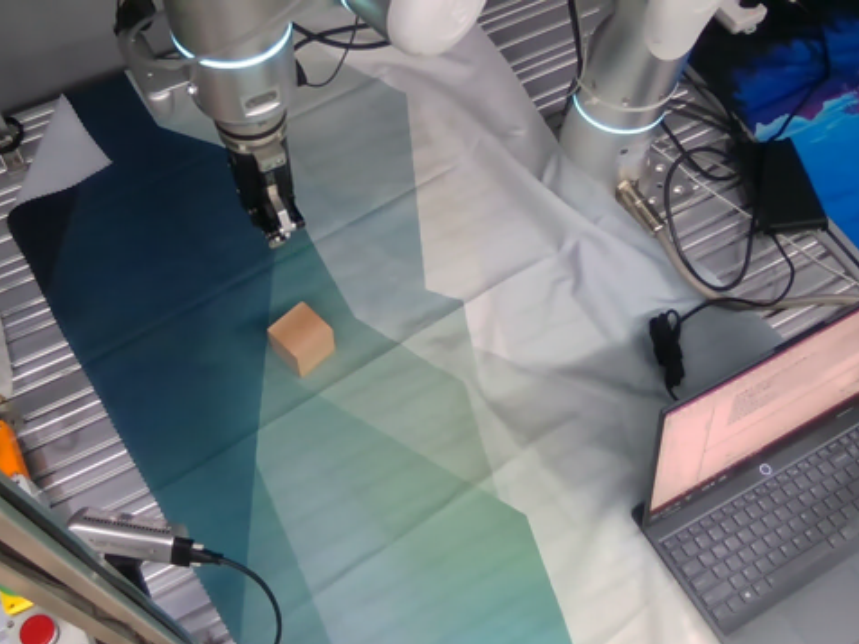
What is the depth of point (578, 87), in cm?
107.9
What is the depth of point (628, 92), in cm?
102.1
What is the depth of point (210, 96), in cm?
71.9
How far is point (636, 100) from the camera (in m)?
1.03
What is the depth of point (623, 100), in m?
1.03
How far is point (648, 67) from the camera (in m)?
0.98
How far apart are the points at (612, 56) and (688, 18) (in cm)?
10.0
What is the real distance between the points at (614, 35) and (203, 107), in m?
0.51
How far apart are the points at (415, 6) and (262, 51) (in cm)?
14.3
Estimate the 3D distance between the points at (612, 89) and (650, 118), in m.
0.08
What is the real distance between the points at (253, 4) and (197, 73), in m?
0.09
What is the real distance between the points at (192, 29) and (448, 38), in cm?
20.2
